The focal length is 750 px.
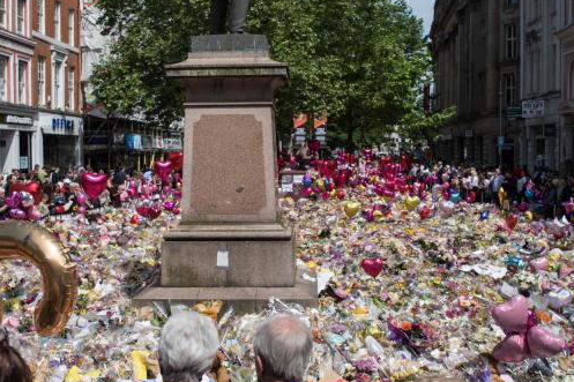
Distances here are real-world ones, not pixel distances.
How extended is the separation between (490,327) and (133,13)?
80.9ft

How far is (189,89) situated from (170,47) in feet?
66.6

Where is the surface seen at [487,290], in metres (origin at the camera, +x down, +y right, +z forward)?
(1.23, 2.48, 9.29)

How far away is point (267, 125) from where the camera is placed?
7678mm

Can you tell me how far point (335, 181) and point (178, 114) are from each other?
1062 cm

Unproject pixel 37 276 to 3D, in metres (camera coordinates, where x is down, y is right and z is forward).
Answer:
(1.15, -3.37, 10.04)

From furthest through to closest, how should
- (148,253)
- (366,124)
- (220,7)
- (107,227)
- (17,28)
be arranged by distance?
(366,124)
(17,28)
(107,227)
(148,253)
(220,7)

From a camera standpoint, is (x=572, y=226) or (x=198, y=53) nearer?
(x=198, y=53)

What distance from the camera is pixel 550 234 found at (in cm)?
1392

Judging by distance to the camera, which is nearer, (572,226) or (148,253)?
(148,253)

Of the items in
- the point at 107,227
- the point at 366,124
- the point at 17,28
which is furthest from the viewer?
the point at 366,124

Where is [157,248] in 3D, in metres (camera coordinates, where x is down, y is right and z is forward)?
(0.92, -2.07, 11.90)

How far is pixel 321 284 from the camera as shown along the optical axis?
8.28m

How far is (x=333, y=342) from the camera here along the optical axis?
21.4 feet

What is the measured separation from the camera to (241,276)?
7.54 metres

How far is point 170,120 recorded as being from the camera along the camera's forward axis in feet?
97.2

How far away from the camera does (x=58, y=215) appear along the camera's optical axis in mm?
15953

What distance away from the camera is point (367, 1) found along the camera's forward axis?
30028 millimetres

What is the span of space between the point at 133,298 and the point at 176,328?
16.8ft

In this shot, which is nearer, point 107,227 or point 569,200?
point 107,227

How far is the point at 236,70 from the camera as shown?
24.6ft

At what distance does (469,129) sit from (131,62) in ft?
111

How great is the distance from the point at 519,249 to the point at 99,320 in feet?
24.2
